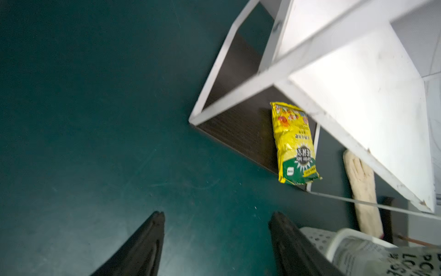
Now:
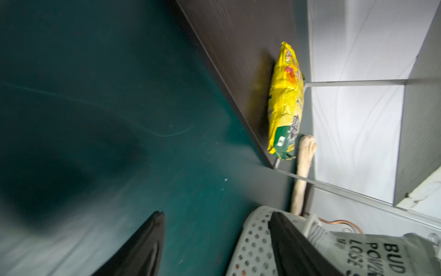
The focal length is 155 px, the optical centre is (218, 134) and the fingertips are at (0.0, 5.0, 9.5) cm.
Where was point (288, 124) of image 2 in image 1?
[292, 157]
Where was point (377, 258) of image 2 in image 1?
[428, 270]
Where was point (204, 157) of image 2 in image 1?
[233, 194]
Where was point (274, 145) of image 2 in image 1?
[284, 176]
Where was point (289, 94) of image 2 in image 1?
[286, 135]
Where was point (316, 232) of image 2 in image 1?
[365, 249]
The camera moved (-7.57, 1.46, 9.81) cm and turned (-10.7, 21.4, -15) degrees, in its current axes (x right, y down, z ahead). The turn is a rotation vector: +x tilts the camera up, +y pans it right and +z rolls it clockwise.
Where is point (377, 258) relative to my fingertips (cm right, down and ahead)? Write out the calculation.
Same point in image 1: (428, 270)
Lens distortion: small
Corrected for the turn = (428, 270) rotated by (10.7, -21.4, 15) degrees = (281, 224)
Disparity in x = 281 - 377 = -96 px
Pixels from centre = 281 - 218 = 63 px
Depth = (focal length * move right - pixels from centre * move ahead) / disparity = (155 * (-7.57) - 63 * 9.81) / (-96) = (-1173.35 - 618.03) / (-96) = -1791.38 / (-96) = 18.7 cm
Right of the camera ≈ 19.4 cm
Down from the camera ≈ 14.2 cm
From the fingertips = (right, down, depth) - fingertips = (19.4, 14.2, 18.7) - (0.0, 5.0, 9.5) = (19.4, 9.2, 9.2) cm
If I closed now, would that point be between the fingertips? no
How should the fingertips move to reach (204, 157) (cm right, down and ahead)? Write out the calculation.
Same point in image 1: (233, 194)
Lens distortion: small
Corrected for the turn = (233, 194) rotated by (10.7, -21.4, 15) degrees = (163, 159)
Disparity in x = 163 - 204 = -41 px
Pixels from centre = 163 - 218 = -55 px
Depth = (focal length * move right - pixels from centre * move ahead) / disparity = (155 * (-7.57) - (-55) * 9.81) / (-41) = (-1173.35 - (-539.55)) / (-41) = -633.8 / (-41) = 15.5 cm
Right of the camera = (x - centre x) * depth / focal length = (204 - 218) * 15.5 / 155 = -1.4 cm
Down from the camera = (y - centre y) * depth / focal length = (157 - 134) * 15.5 / 155 = 2.3 cm
From the fingertips = (right, down, depth) - fingertips = (-1.4, 2.3, 15.5) - (0.0, 5.0, 9.5) = (-1.4, -2.7, 6.0) cm
If I closed now, would that point be between the fingertips? no
